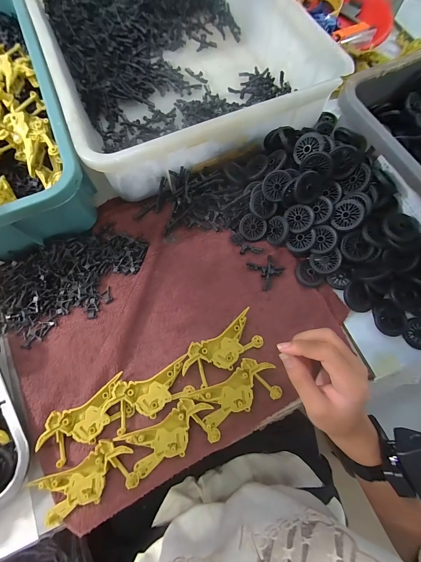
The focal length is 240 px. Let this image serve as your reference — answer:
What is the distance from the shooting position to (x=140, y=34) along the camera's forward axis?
445 mm

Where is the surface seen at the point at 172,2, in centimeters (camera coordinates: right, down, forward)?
(-7.4, -54.2, 47.3)

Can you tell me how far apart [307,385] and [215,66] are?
21.46 inches

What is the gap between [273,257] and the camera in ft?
1.10

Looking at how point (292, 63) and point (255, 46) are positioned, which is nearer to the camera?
point (292, 63)

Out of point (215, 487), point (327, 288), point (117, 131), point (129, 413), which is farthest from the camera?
point (117, 131)

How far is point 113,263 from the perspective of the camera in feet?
1.08

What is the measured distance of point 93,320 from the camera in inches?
12.31

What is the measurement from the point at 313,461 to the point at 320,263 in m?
0.34

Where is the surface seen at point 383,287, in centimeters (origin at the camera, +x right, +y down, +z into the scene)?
(21.5, 0.8, 30.2)

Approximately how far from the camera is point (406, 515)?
0.25 metres

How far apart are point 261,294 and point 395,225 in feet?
0.57

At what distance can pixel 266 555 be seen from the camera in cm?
23.0

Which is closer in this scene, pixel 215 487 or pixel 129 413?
pixel 129 413

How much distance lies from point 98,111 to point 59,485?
0.52m

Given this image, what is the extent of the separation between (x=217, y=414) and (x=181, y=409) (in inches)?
1.61

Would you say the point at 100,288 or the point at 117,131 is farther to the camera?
the point at 117,131

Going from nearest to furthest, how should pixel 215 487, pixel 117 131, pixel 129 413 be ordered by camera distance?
pixel 129 413 → pixel 215 487 → pixel 117 131

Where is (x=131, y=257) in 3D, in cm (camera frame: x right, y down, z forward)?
(-10.8, -3.1, 33.2)

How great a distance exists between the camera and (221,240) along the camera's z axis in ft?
1.13

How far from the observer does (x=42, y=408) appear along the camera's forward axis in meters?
0.28

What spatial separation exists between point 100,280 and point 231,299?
17.7 cm

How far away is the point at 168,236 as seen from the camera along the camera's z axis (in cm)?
34.5
